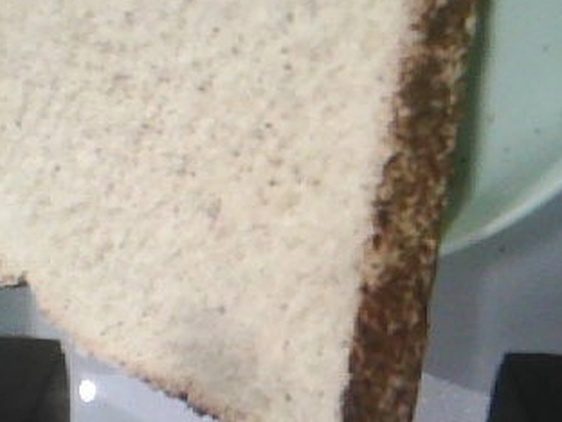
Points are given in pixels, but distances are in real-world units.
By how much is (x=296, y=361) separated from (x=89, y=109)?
0.077m

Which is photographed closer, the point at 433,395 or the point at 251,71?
the point at 251,71

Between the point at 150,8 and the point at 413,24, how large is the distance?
63mm

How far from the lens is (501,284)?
16.8cm

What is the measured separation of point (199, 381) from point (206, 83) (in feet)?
0.186

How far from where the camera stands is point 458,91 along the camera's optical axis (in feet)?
0.448

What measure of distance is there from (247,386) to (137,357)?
1.40 inches

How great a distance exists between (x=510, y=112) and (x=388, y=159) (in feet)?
0.106

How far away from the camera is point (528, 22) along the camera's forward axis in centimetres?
15.1

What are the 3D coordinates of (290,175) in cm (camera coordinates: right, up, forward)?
(0.2, 0.6, 15.1)

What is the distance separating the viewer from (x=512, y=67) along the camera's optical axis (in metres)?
0.155

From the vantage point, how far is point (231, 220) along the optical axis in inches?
6.39

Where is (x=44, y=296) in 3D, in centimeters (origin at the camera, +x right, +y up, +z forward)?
(-5.6, -2.0, 20.8)

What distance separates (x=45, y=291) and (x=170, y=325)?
0.148 ft

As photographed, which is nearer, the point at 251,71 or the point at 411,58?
the point at 411,58

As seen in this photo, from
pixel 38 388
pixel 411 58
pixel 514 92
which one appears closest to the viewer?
pixel 38 388

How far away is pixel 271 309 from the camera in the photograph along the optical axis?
0.154 metres

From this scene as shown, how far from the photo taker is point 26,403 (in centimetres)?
9.8

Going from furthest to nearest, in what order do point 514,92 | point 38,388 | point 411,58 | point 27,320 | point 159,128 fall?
1. point 27,320
2. point 159,128
3. point 514,92
4. point 411,58
5. point 38,388

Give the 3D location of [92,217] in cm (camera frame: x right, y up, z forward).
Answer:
(-4.1, -0.1, 19.3)

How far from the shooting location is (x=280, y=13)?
15.3 cm

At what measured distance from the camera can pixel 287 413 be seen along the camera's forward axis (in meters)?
0.150
